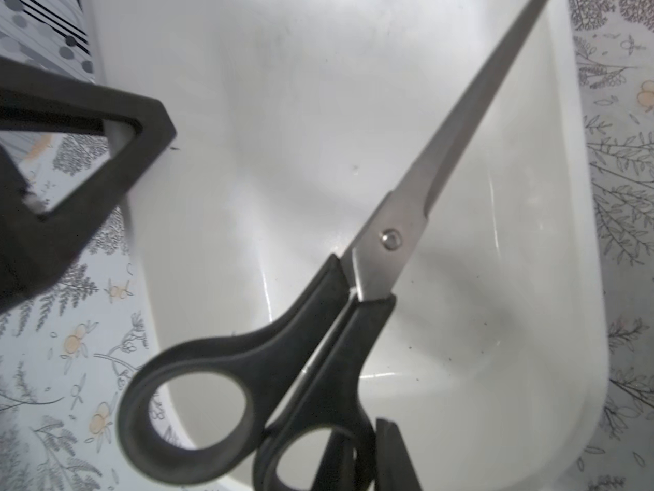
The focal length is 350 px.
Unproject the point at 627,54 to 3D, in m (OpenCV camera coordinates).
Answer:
(0.179, -0.106, 0.188)

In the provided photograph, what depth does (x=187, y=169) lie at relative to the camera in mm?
170

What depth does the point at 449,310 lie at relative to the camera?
16.6 cm

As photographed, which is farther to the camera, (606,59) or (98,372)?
(98,372)

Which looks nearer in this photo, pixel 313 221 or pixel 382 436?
pixel 382 436

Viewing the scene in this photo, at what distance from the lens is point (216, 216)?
0.587ft

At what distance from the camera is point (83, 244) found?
11.3cm

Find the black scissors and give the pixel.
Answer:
(344, 293)

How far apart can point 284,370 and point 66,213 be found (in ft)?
0.260

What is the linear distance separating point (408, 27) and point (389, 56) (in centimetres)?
1.6

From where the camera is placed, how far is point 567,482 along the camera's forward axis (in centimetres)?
14.7

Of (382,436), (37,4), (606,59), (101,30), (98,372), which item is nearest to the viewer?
(382,436)

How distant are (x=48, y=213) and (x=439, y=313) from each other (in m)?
0.152

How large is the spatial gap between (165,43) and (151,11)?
0.039 ft

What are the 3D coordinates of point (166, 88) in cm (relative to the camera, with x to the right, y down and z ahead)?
(-7.0, -6.6, 16.4)

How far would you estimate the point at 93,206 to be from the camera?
12.0 centimetres

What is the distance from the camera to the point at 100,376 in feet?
0.818

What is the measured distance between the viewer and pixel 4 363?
11.03 inches
